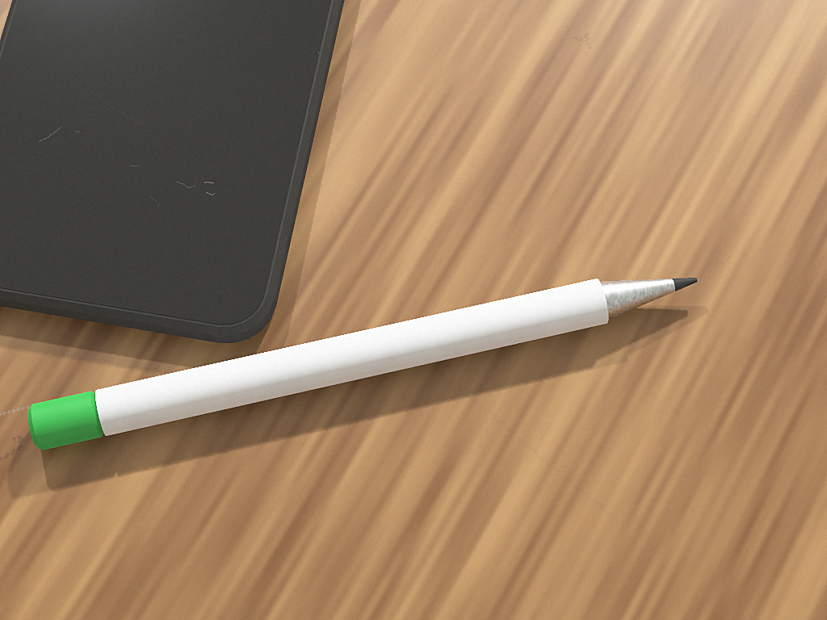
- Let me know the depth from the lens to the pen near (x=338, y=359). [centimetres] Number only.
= 34.1
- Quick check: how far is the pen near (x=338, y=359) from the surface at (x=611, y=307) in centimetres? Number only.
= 6.0
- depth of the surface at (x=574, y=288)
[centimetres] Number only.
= 34.7
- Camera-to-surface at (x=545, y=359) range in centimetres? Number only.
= 35.1
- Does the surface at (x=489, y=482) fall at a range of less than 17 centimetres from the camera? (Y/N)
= N
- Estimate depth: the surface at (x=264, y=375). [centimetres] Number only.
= 34.0
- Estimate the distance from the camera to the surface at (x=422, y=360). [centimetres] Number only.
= 34.4
